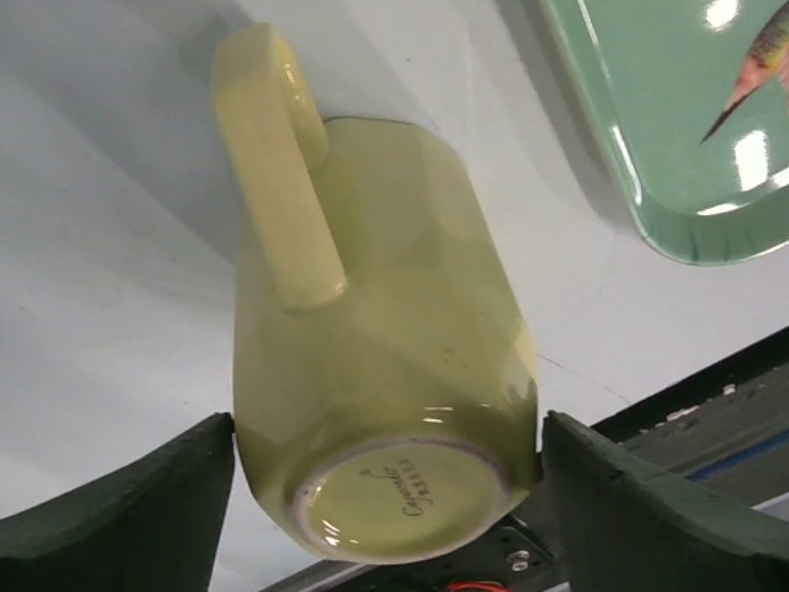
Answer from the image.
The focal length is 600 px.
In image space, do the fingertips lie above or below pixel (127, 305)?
below
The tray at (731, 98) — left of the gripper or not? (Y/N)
N
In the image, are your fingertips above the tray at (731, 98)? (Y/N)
N
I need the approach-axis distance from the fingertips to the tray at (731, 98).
around 4.0 in
